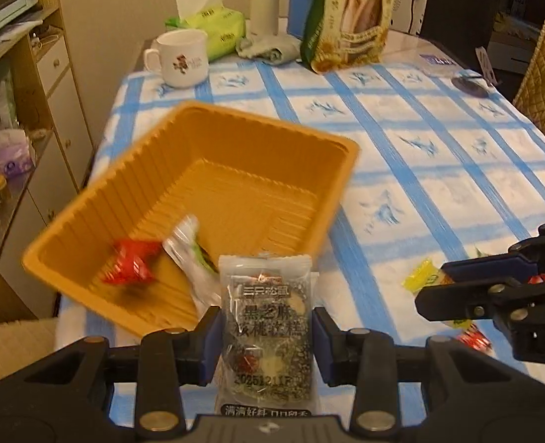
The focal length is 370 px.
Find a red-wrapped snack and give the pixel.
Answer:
(129, 264)

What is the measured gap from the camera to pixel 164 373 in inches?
3.00

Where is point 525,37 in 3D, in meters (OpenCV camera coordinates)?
(2.466, -1.794, 2.655)

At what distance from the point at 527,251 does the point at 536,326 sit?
3.68 inches

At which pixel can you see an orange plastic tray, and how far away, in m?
[159,169], 0.383 m

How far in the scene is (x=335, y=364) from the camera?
95mm

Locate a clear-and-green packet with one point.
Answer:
[191,253]

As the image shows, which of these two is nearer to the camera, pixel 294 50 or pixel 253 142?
pixel 253 142

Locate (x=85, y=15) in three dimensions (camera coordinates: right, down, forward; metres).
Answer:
(-0.672, -0.744, 1.062)

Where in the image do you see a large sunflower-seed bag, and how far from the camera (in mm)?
[352,5], 558 mm

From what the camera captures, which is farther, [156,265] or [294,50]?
[294,50]

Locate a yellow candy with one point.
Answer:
[422,277]

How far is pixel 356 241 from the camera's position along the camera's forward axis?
366 millimetres

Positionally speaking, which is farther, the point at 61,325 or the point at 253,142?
the point at 253,142

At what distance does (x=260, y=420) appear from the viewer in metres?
0.060

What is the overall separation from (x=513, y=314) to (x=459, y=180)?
0.369 m

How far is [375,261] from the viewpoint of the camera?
350 millimetres

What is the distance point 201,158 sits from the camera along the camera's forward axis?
0.438 metres

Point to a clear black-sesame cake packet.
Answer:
(266,328)

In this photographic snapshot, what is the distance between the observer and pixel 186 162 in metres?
0.423

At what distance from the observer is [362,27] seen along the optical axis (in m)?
0.607

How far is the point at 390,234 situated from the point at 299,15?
1.793 ft

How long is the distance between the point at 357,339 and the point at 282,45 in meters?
0.639
